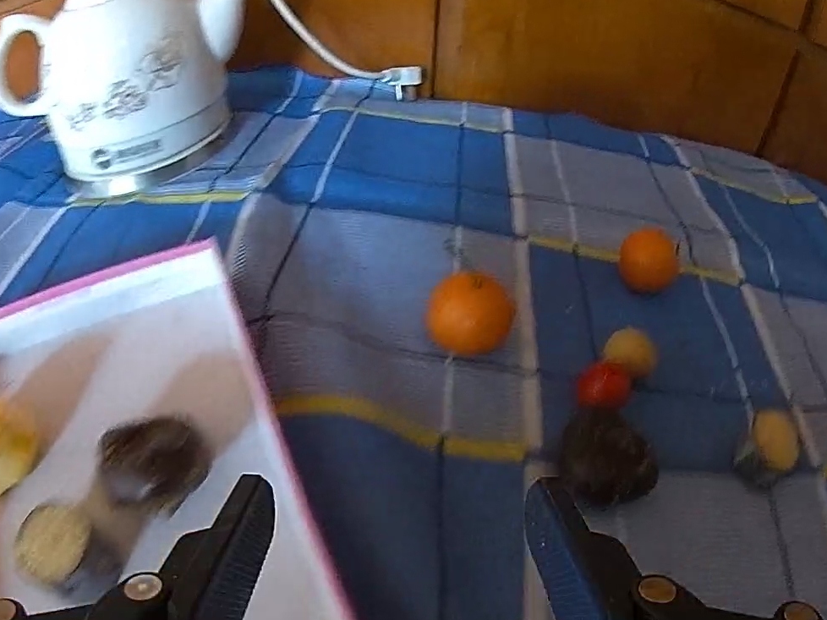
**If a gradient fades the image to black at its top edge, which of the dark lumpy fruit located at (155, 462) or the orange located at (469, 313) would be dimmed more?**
The orange

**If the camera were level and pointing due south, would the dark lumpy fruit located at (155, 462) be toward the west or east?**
East

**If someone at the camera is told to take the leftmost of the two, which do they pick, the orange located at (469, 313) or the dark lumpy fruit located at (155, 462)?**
The dark lumpy fruit

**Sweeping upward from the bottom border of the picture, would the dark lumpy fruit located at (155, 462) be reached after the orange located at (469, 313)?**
No

